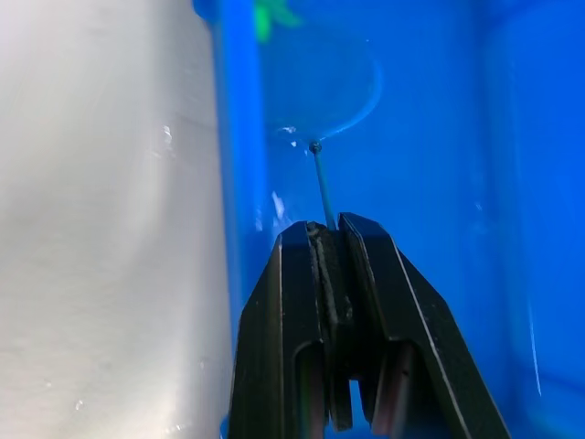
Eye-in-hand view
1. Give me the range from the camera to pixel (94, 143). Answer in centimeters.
around 15.4 centimeters
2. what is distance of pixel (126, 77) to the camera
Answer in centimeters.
around 16.1 centimeters
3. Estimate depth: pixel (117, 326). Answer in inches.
around 6.0 inches
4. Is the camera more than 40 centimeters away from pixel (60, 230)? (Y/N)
N
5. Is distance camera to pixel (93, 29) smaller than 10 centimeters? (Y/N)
N
